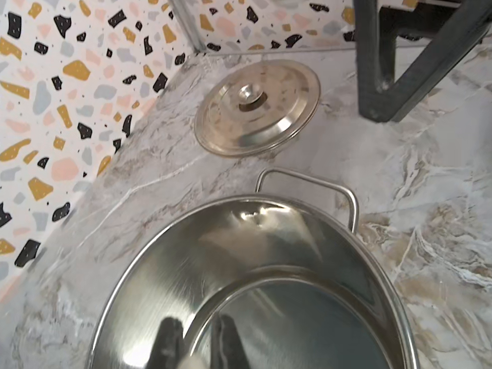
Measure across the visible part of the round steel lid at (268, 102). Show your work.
Real span ≈ 25.6 cm
Edges: (196, 135), (318, 80)
Span in pixels = √((318 - 196)² + (135 - 80)²) = 134 px
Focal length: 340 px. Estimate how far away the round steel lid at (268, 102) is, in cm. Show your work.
Depth = focal length × real span / span in pixels = 340 × 25.6 / 134 = 65.0 cm
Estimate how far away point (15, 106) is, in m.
0.650
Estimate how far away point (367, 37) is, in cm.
16.4
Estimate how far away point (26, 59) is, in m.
0.656
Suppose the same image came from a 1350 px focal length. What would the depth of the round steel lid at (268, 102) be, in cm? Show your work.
Depth = focal length × real span / span in pixels = 1350 × 25.6 / 134 = 257.9 cm
